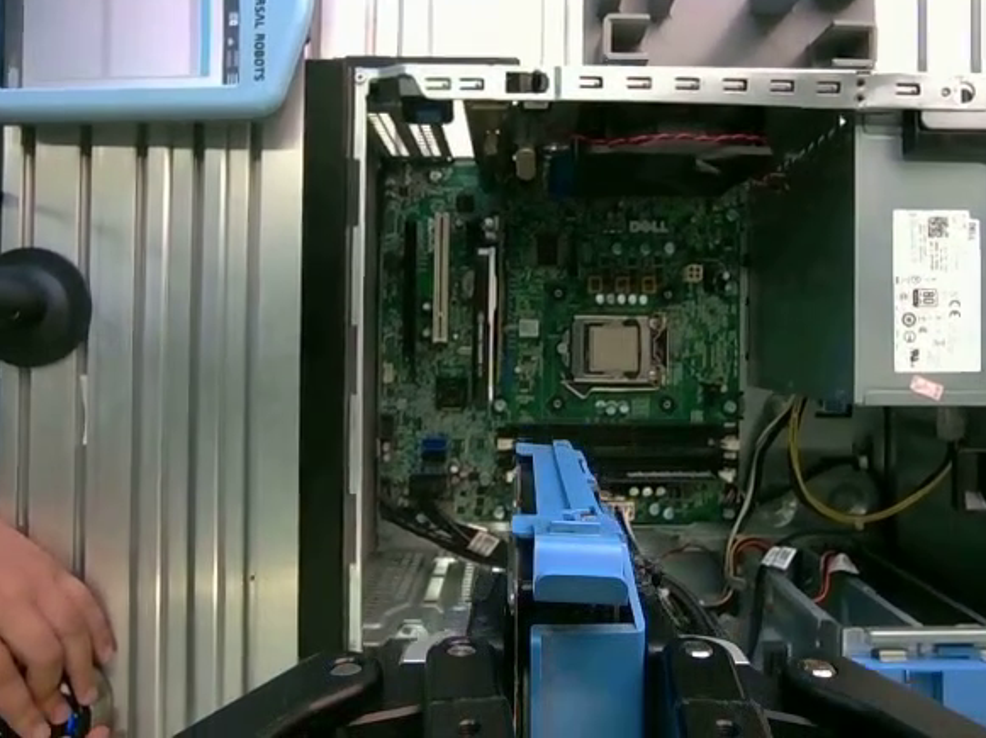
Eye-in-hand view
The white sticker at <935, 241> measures 41 millimeters across.
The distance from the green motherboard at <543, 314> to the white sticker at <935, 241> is 231 millimeters.
